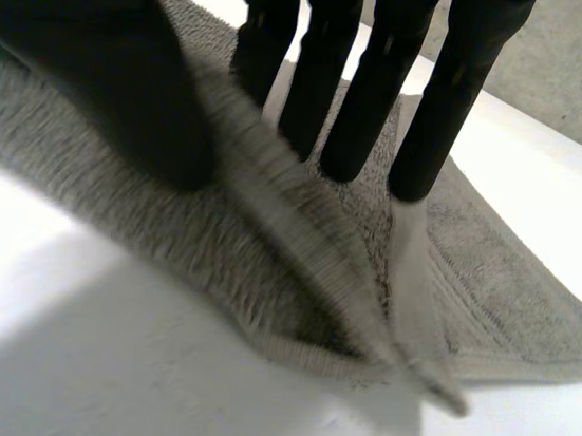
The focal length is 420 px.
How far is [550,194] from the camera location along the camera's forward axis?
0.319m

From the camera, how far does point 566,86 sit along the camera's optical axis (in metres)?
0.515

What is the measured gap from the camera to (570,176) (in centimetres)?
38.4

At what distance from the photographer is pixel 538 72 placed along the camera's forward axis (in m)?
0.522

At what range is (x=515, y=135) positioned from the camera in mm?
428

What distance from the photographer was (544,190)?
320mm

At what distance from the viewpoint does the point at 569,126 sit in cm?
53.2

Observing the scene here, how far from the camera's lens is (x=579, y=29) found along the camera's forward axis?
487mm

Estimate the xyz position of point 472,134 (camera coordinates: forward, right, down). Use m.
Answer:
(0.363, 0.157, -0.072)

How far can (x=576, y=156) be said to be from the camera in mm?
467
